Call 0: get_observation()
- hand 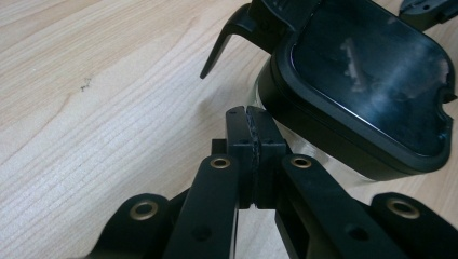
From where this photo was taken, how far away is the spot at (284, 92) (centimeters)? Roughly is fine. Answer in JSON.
{"estimate_cm": 9}

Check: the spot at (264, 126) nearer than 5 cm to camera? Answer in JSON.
{"estimate": false}

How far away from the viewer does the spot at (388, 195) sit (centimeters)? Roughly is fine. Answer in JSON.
{"estimate_cm": 6}

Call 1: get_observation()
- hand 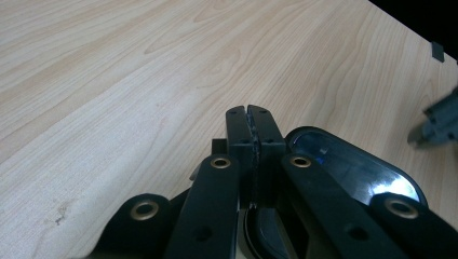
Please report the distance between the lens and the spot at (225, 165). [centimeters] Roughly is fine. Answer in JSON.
{"estimate_cm": 8}

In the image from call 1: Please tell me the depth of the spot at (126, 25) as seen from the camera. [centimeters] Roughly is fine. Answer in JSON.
{"estimate_cm": 24}

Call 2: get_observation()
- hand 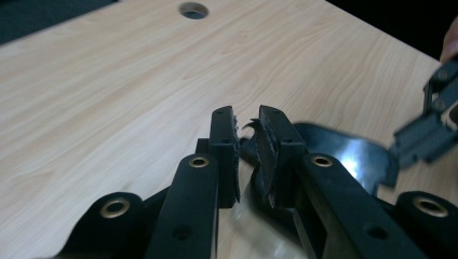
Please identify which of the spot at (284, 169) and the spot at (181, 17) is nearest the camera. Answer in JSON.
{"estimate": "spot at (284, 169)"}

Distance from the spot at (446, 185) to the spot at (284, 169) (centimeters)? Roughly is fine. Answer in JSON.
{"estimate_cm": 32}

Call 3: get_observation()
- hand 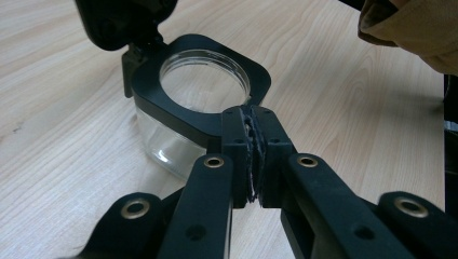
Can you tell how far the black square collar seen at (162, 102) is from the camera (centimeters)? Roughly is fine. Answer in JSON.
{"estimate_cm": 13}

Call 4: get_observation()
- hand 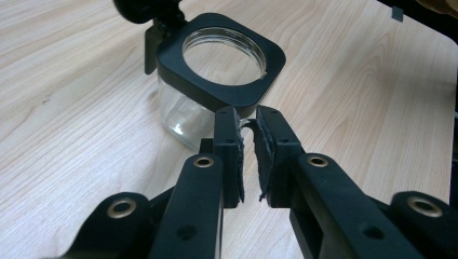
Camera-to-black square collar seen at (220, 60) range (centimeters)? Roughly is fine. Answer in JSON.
{"estimate_cm": 27}

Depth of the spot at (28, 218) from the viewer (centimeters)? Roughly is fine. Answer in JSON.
{"estimate_cm": 16}

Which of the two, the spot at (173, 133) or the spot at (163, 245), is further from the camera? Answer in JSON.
{"estimate": "spot at (173, 133)"}

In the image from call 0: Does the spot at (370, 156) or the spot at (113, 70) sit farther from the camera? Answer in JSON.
{"estimate": "spot at (113, 70)"}

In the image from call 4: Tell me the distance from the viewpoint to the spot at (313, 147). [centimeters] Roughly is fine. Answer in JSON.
{"estimate_cm": 23}

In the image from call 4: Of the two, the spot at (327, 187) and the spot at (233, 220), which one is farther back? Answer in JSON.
{"estimate": "spot at (233, 220)"}

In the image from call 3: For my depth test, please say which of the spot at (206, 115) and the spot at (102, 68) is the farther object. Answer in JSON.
{"estimate": "spot at (102, 68)"}

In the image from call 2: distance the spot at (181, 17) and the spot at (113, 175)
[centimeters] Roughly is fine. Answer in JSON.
{"estimate_cm": 27}

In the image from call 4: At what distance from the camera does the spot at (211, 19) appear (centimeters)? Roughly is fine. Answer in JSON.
{"estimate_cm": 17}

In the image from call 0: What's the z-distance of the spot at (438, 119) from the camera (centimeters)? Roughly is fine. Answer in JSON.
{"estimate_cm": 9}

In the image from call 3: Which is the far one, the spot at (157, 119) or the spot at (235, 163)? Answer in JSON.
{"estimate": "spot at (157, 119)"}

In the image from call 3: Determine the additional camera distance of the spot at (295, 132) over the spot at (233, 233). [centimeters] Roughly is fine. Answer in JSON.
{"estimate_cm": 7}

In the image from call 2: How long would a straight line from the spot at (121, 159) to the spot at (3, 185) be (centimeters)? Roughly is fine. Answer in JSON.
{"estimate_cm": 10}

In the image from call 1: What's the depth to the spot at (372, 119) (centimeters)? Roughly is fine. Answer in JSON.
{"estimate_cm": 28}

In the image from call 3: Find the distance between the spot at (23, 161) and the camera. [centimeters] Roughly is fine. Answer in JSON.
{"estimate_cm": 18}

